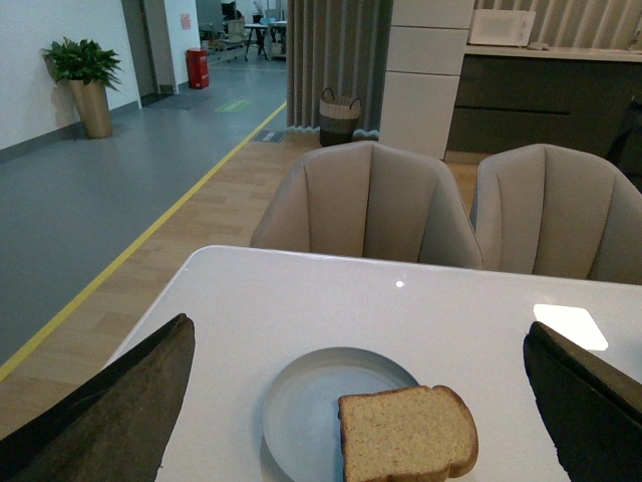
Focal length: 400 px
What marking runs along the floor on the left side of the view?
A long, straight yellow line runs along the floor.
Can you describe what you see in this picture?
A slice of bread rests partly on a round plate on a white table, with two padded beige chairs behind it and an indoor space with a potted plant and cabinets in the background.
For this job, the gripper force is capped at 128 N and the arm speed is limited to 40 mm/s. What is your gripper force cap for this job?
128 N
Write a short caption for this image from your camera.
A slice of bread on the edge of a plate at a white table.
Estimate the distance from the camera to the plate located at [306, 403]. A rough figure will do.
0.48 meters from the camera.
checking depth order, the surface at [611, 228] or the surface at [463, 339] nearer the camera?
It looks like the surface at [463, 339] is nearer.
